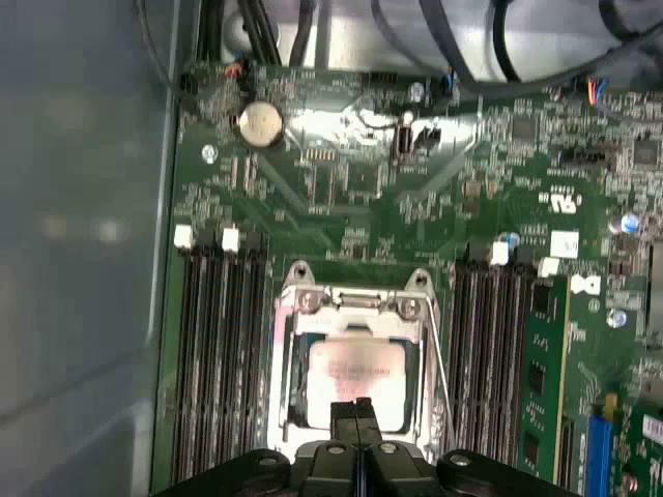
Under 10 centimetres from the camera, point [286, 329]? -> No
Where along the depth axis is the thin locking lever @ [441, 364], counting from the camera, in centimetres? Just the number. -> 18.6
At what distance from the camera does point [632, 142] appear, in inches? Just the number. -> 7.5
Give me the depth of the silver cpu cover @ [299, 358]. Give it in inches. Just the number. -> 7.2
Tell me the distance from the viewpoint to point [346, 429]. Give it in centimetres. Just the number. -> 13.2
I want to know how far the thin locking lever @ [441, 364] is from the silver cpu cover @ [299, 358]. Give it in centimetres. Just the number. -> 6.4
